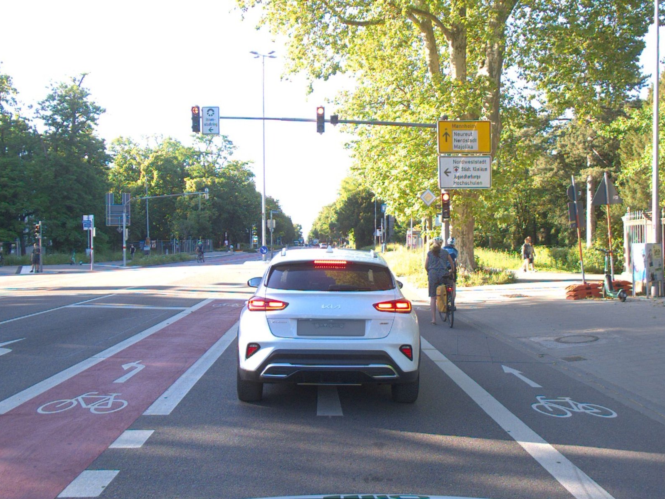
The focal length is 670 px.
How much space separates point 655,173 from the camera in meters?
16.2

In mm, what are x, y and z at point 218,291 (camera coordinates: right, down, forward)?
(-3629, 1289, 21512)

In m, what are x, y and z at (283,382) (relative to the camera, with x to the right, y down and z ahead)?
(-0.53, 1.38, 7.30)

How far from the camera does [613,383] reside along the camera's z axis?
7814mm

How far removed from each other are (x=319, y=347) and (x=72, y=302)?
13506 mm

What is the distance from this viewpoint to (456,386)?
759 centimetres

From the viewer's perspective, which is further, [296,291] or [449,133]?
[449,133]

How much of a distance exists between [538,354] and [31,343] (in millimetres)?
7769

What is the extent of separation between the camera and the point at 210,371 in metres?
8.29

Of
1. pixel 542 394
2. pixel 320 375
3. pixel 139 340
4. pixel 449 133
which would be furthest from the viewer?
pixel 449 133

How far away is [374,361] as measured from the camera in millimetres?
6071

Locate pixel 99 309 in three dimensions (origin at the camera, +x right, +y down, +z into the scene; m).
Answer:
(-5.46, 1.33, 15.82)

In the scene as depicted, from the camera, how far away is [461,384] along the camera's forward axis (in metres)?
7.59

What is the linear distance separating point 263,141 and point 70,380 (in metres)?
41.2

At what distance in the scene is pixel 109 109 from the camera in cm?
6592

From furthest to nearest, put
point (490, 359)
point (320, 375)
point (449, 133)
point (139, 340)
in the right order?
point (449, 133) → point (139, 340) → point (490, 359) → point (320, 375)

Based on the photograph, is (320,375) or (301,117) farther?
(301,117)

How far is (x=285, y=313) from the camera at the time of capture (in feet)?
20.1

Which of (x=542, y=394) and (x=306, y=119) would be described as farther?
(x=306, y=119)

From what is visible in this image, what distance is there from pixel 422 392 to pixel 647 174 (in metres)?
13.6

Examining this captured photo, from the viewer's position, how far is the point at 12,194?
2327 inches

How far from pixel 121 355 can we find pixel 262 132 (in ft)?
130

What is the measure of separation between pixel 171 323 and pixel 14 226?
5493 cm
